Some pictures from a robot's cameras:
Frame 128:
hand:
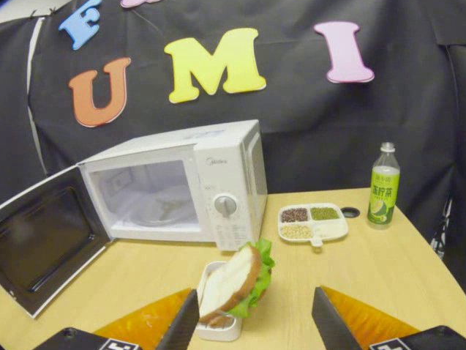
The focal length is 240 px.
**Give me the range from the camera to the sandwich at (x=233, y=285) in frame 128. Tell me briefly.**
Roughly 257 millimetres.

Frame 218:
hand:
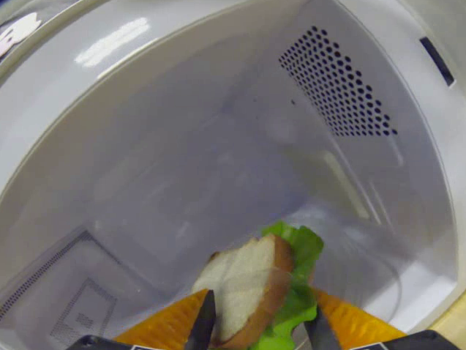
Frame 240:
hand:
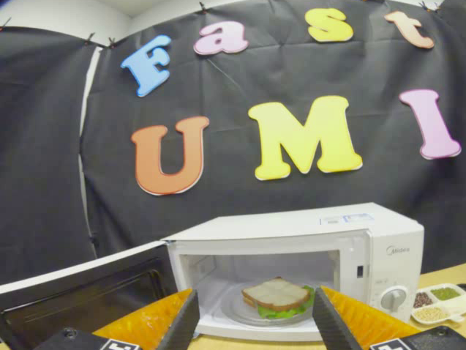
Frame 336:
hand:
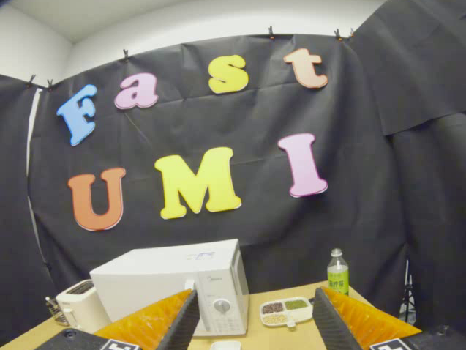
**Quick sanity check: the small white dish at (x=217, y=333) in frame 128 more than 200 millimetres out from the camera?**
Yes

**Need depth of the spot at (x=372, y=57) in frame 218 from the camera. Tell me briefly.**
69 millimetres, roughly.

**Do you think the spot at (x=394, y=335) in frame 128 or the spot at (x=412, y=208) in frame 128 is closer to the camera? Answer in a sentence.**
I'd say the spot at (x=394, y=335) in frame 128.

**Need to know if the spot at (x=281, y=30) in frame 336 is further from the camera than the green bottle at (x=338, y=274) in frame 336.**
Yes

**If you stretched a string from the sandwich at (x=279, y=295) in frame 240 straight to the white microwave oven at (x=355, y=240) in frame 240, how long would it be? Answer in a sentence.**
That's roughly 226 millimetres.

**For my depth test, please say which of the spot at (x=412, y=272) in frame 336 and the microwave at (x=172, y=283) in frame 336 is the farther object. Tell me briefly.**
the spot at (x=412, y=272) in frame 336

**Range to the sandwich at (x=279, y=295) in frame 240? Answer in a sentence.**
Its depth is about 412 millimetres.

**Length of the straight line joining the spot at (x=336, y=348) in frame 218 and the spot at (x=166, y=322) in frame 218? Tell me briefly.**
Straight line: 76 millimetres.

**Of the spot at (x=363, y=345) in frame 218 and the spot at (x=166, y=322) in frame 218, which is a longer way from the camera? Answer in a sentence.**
The spot at (x=166, y=322) in frame 218 lies farther out.

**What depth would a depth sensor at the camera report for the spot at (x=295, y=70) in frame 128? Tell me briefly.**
705 millimetres or so.

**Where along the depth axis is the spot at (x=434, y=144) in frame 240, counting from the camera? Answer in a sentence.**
I'd estimate 586 millimetres.

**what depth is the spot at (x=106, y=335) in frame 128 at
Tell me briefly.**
Roughly 72 millimetres.

